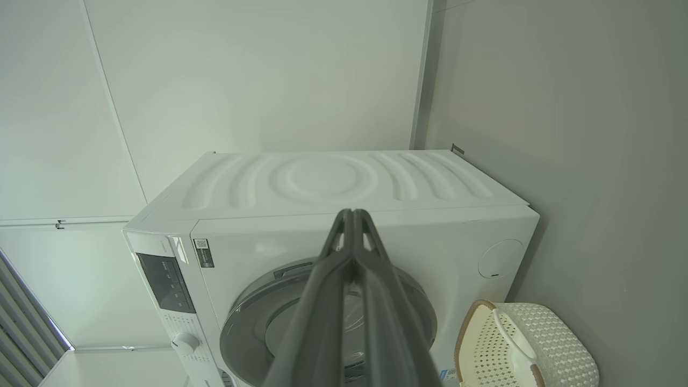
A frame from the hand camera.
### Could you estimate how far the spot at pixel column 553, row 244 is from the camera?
approximately 20.4in

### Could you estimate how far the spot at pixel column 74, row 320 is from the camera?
approximately 49.1in

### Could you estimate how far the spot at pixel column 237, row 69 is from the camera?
approximately 34.9in

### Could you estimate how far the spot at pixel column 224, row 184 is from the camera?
approximately 24.9in

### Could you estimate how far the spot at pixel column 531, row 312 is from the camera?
approximately 20.7in

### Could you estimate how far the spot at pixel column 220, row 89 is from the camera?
approximately 35.7in

